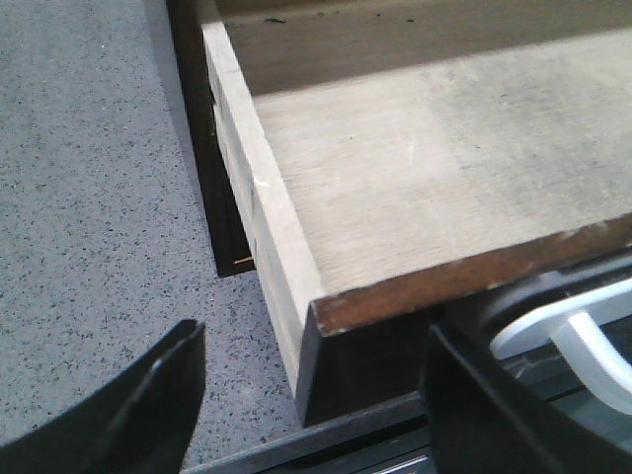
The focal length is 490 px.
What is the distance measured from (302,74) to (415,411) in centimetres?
21.4

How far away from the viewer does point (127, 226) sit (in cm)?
35.9

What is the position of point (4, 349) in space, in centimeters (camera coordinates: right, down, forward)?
(-18.7, 7.9, 29.4)

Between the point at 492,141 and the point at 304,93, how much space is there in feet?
0.34

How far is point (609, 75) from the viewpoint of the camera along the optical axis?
0.30m

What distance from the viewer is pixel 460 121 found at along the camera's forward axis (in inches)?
10.44

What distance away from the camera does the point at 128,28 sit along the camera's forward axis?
0.53 meters

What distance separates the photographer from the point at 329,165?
0.778 feet

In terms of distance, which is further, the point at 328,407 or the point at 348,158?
the point at 348,158

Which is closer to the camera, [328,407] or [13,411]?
[328,407]

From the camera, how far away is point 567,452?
6.7 cm

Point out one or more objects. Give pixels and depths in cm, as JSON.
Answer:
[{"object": "drawer", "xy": [415, 178], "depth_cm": 23.7}, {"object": "white handle", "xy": [583, 337], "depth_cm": 13.5}]

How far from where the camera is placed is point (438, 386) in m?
0.10

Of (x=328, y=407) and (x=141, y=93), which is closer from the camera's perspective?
(x=328, y=407)

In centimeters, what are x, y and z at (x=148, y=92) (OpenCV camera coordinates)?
(-15.9, -11.9, 46.4)

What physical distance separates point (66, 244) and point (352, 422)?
229 millimetres

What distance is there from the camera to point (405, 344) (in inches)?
4.92

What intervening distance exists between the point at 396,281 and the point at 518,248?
1.30 inches
